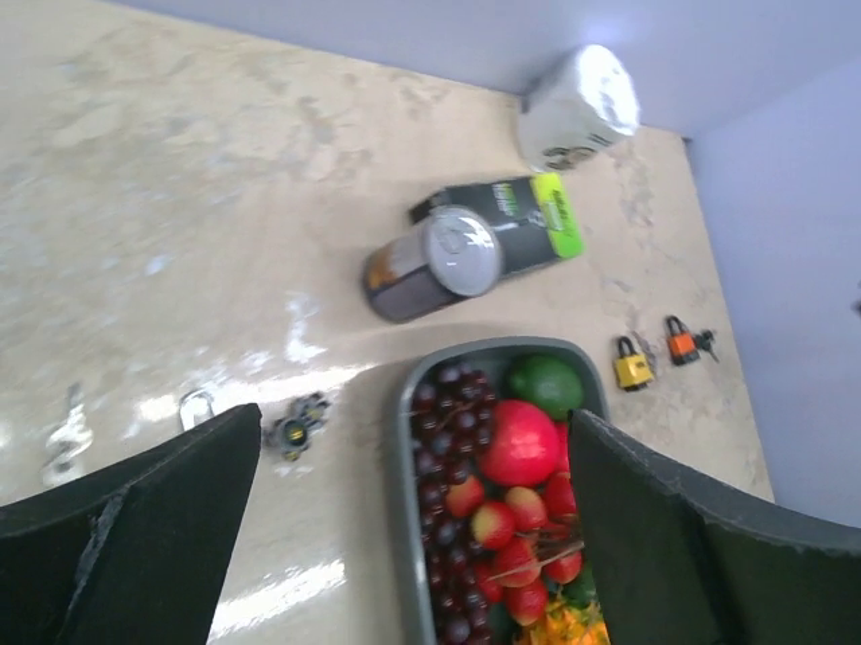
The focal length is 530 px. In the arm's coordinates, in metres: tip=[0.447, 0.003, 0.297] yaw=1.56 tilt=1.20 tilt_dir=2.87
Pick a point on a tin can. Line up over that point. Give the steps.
Tin can: at (447, 262)
Going straight down, the gripper lands at: (203, 451)
Offset right in the picture ≈ 0.138 m
Offset up in the picture ≈ 0.139 m
Picture right, in the arm's axes = (cos(yaw), sin(yaw)) = (cos(1.56), sin(1.56)) = (0.011, 1.000)
Picture up, in the arm's axes = (-sin(yaw), cos(yaw)) = (-1.000, 0.011)
Move = offset right * picture right + offset up * picture up = 0.138 * (0.011, 1.000) + 0.139 * (-1.000, 0.011) = (-0.137, 0.140) m
New position = tip + move = (0.447, 0.003) + (-0.137, 0.140) = (0.310, 0.143) m
Distance to move = sqrt((-0.137)^2 + 0.140^2) = 0.196 m
Lined up before the move (within 0.02 m)? 0.196 >= 0.02, so no
